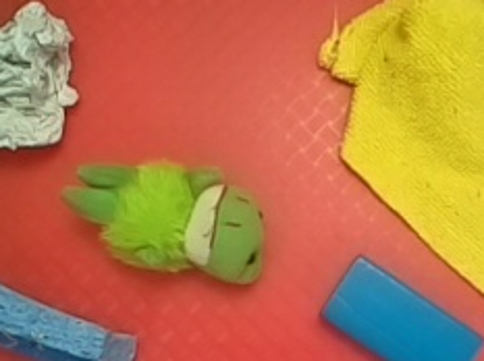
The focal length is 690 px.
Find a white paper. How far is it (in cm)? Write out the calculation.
Pixel: (7, 81)
Opposite edges: (3, 25), (10, 149)
Size in the image = sqrt((10 - 3)^2 + (149 - 25)^2) = 124 px
Physical size: about 5.2 cm
Depth = focal length * physical size / size in the image = 690 * 5.2 / 124 = 28.9 cm
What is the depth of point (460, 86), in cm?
26.9
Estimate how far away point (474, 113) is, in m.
0.27
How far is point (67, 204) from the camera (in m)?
0.26
